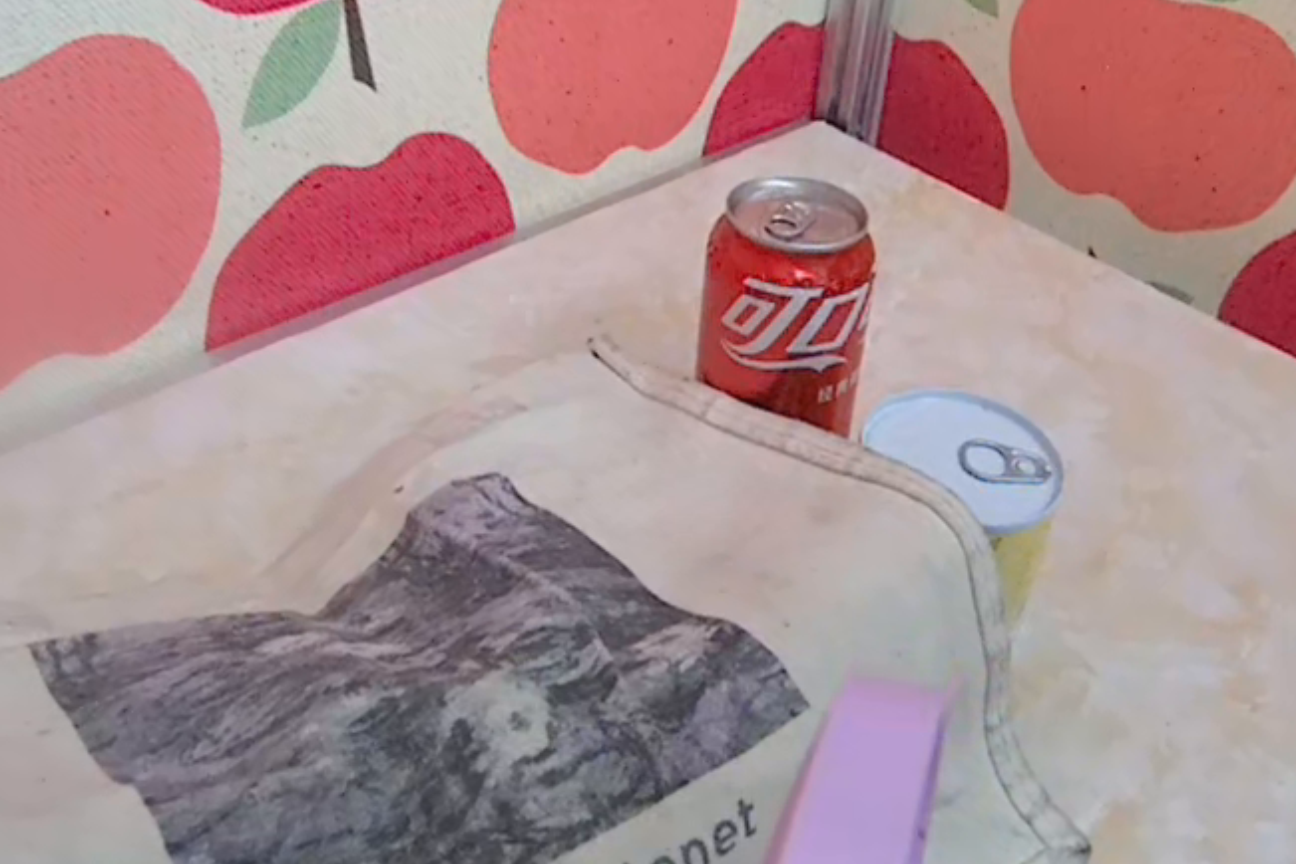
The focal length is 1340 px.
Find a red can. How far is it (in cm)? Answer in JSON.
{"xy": [785, 285], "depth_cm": 48.7}
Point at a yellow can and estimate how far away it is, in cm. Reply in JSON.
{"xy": [956, 427], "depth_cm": 50.1}
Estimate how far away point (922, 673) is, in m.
0.404
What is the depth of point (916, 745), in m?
0.099
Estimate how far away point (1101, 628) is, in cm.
51.4
